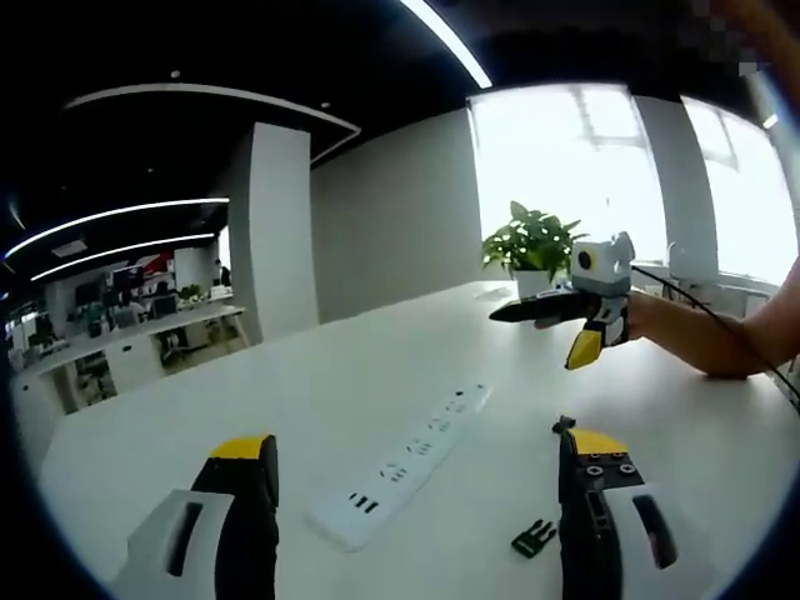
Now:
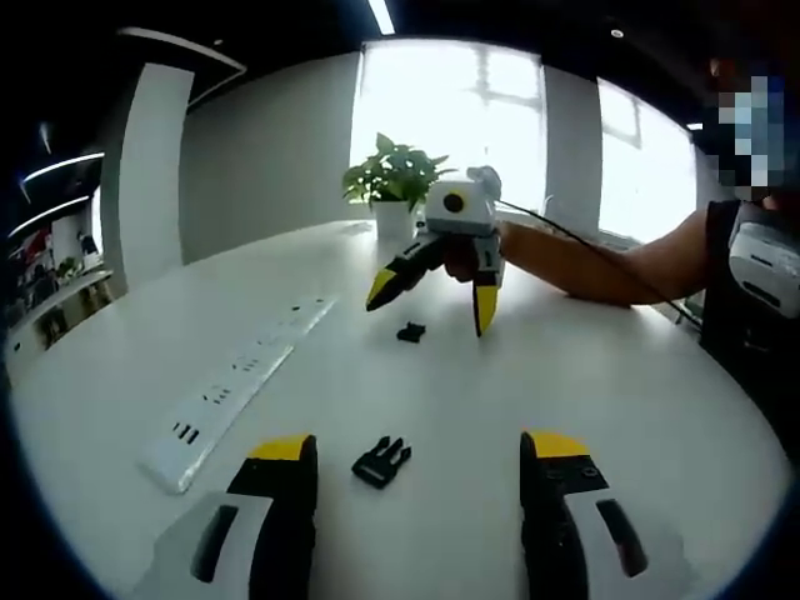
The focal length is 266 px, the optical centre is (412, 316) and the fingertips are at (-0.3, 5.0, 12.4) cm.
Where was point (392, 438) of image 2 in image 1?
[544, 522]
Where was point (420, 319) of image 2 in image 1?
[570, 412]
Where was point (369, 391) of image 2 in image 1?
[528, 481]
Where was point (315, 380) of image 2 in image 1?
[483, 468]
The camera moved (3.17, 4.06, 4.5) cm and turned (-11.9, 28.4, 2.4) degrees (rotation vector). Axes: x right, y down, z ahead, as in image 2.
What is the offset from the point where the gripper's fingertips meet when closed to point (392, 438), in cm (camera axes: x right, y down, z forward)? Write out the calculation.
Same point in image 1: (544, 522)
Lens distortion: too large to triangulate
Depth by eye ≈ 14.4 cm
Right of the camera ≈ -1.2 cm
Down from the camera ≈ 7.2 cm
Offset = (right, down, depth) - fingertips = (-1.2, 7.2, 14.4) - (-0.3, 5.0, 12.4) = (-0.9, 2.2, 2.0) cm
Between the fingers? no
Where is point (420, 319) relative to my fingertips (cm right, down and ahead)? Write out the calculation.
Same point in image 1: (570, 412)
Lens distortion: too large to triangulate
Depth by eye ≈ 29.5 cm
Right of the camera = (x - centre x) · depth / focal length = (420 - 412) · 29.5 / 266 = 0.9 cm
Down from the camera = (y - centre y) · depth / focal length = (319 - 316) · 29.5 / 266 = 0.3 cm
Offset = (right, down, depth) - fingertips = (0.9, 0.3, 29.5) - (-0.3, 5.0, 12.4) = (1.2, -4.7, 17.1) cm
Between the fingers? no
